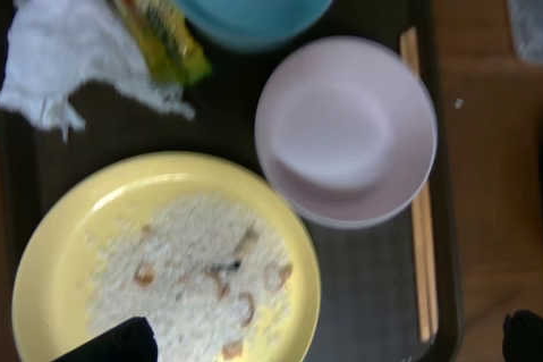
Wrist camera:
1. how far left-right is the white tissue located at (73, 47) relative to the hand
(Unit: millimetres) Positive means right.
-152
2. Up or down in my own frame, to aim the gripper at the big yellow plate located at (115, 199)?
down
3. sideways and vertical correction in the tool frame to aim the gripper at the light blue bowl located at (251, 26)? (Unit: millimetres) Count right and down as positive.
(-52, -71)
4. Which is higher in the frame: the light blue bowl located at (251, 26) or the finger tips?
The light blue bowl located at (251, 26)
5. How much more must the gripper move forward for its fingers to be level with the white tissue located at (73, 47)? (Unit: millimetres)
170
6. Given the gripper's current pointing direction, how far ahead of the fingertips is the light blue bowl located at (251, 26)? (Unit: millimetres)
223
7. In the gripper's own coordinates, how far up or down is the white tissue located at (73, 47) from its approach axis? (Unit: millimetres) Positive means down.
-61
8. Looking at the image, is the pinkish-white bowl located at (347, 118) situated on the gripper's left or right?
right
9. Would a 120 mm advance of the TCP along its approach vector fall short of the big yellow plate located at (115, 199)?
Yep
